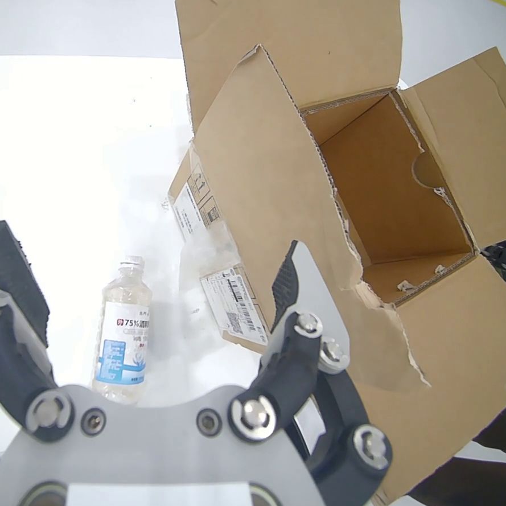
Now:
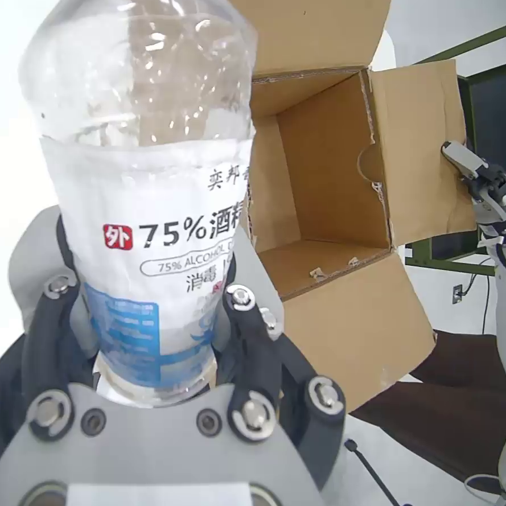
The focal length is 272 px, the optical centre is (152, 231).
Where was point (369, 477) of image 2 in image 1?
out of view
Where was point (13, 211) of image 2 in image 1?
[48, 257]
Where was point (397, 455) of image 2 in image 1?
out of view
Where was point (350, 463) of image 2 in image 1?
out of view
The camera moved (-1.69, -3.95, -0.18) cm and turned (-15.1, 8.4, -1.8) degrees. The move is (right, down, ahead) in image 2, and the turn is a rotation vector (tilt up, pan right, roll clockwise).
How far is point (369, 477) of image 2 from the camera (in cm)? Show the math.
Same point in image 1: out of view, so can't triangulate
Estimated depth ≈ 137.4 cm
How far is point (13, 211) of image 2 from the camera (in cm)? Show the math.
Same point in image 1: (48, 257)
Lens distortion: small
With the camera's turn undone = (48, 257) rotated by (15.1, -8.4, 1.8) degrees = (-2, 180)
Shift in y = 180 − 211 = -31 px
Pixels from centre = 180 − 231 = -51 px
Depth = (focal length × move down − pixels from centre × move ahead) ÷ shift = (272 × (-3.95) − (-51) × (-0.18)) ÷ (-31) = (-1074.4 − 9.18) ÷ (-31) = -1083.58 ÷ (-31) = 35.0 cm
